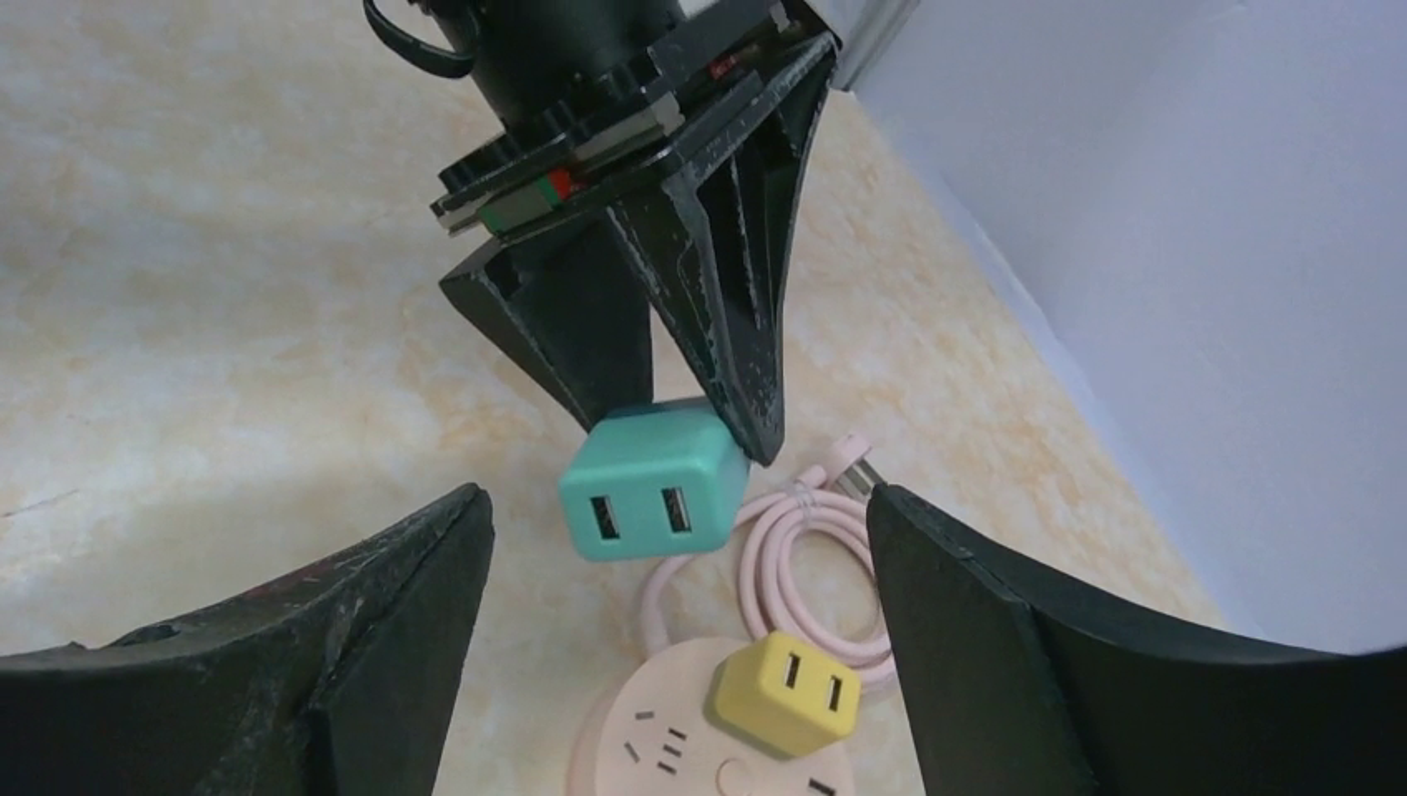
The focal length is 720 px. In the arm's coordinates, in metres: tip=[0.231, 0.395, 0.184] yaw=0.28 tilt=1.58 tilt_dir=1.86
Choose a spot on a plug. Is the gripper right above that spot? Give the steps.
Plug: pixel (652, 485)
Where the gripper would land: (621, 570)
Gap right in the image ≈ -0.001 m
Gap up in the image ≈ 0.013 m
Image right, in the arm's axes = (cos(yaw), sin(yaw)) = (cos(0.28), sin(0.28)) = (0.961, 0.276)
Image up, in the arm's axes = (-sin(yaw), cos(yaw)) = (-0.276, 0.961)
Move = gap right × image right + gap up × image up = -0.001 × (0.961, 0.276) + 0.013 × (-0.276, 0.961) = (-0.005, 0.012) m
New position = tip + move = (0.231, 0.395) + (-0.005, 0.012) = (0.226, 0.407) m
Distance to move = √((-0.005)² + 0.012²) = 0.013 m
Lined up (within 0.02 m)? 0.013 < 0.02, so yes
